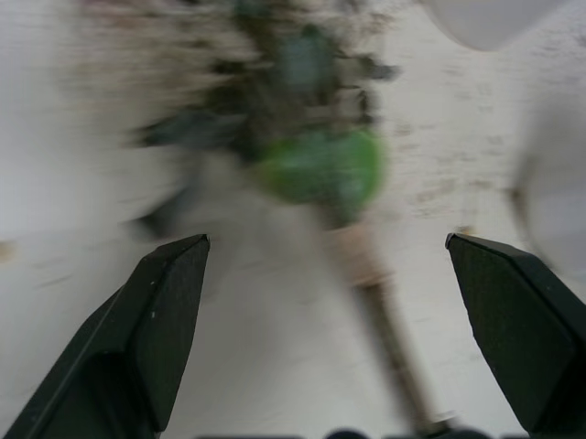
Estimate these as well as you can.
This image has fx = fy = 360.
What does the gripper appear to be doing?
Reaching toward a blurry green item
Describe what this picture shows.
Two dark gripper fingers point toward a blurry green item with a long thin brownish part, lying on a pale, marked surface with white objects at the right.
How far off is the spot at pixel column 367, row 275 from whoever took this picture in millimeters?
It's 148 millimetres away.
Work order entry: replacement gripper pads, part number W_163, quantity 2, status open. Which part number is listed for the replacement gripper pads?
W_163
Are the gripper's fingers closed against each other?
No, there is a wide gap between them.
